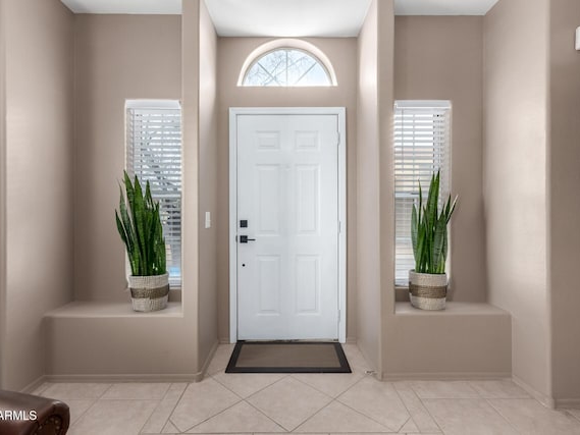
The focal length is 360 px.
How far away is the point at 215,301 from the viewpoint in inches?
123

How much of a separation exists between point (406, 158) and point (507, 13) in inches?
47.5

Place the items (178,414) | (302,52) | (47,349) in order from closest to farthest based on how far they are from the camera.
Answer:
(178,414), (47,349), (302,52)

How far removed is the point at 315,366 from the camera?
271 centimetres

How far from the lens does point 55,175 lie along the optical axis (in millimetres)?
2629

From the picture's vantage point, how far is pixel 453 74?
2.91 metres

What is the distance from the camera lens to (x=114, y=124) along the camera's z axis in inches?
115

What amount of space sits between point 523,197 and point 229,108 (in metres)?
2.36

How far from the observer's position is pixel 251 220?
320cm

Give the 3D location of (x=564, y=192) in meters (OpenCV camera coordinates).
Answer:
(1.64, -0.15, 2.14)

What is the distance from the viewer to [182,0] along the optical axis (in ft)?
8.25

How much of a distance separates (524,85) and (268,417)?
2629 mm

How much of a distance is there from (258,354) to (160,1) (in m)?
2.86

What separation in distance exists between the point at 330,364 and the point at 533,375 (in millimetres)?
1324

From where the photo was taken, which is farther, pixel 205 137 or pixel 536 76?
pixel 205 137

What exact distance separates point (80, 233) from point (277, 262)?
1636 millimetres

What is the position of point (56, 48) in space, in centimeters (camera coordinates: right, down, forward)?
(-173, -125, 266)

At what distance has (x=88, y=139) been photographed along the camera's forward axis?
9.51 feet

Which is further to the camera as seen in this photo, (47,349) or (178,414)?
(47,349)

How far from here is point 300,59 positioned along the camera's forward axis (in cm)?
327

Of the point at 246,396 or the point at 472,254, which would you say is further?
the point at 472,254

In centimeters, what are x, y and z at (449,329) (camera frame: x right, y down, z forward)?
(111, 78, 250)

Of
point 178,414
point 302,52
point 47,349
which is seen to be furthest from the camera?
point 302,52
